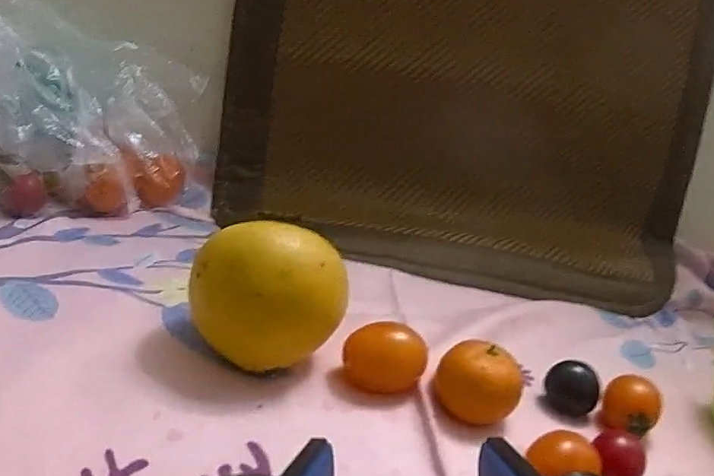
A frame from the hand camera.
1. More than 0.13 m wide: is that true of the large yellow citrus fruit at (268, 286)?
no
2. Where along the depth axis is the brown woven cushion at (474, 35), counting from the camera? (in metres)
approx. 0.377 m
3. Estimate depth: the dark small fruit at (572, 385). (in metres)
approx. 0.259 m
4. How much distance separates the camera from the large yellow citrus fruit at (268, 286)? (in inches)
approx. 7.9 in
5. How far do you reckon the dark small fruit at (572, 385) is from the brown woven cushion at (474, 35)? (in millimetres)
approx. 268 mm
